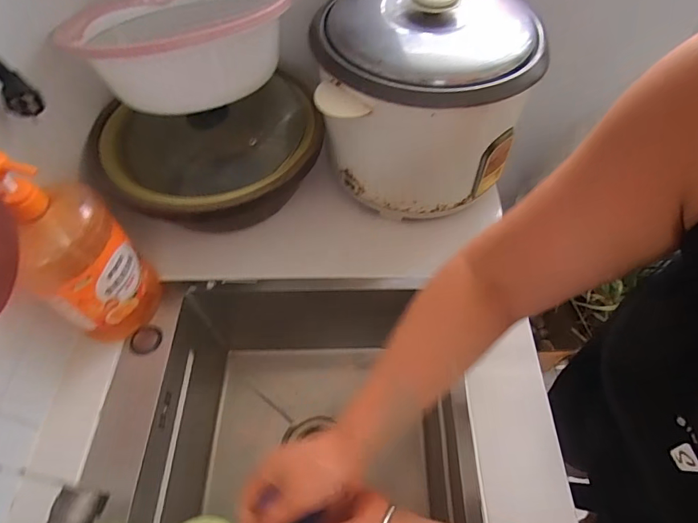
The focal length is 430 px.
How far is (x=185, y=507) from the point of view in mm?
823

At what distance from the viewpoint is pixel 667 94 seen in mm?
229

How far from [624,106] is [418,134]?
11.00 inches

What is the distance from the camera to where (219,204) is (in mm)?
548

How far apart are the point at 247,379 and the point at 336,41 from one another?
545 mm

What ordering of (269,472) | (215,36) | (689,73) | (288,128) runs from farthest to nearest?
(288,128) > (215,36) > (269,472) > (689,73)

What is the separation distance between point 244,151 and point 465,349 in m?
0.484

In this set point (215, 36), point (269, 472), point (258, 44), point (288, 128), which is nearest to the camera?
point (269, 472)

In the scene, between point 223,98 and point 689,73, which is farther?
point 223,98

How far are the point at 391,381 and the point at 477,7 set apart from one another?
1.679ft

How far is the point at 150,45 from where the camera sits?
0.456m

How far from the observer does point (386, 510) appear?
1.285 feet

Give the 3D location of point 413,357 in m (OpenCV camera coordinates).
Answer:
(0.061, 0.090, 0.401)

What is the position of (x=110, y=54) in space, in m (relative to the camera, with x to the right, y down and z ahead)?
(-0.250, -0.218, 0.467)

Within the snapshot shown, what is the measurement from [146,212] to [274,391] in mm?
363

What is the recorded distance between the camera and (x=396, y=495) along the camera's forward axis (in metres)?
0.528

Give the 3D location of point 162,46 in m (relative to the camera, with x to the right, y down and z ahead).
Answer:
(-0.192, -0.223, 0.456)

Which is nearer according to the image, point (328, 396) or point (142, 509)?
point (142, 509)

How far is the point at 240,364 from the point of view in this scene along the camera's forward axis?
2.515ft

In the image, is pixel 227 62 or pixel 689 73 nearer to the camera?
pixel 689 73

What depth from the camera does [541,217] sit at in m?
0.313

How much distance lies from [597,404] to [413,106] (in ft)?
1.453

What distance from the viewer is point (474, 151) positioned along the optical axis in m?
0.558
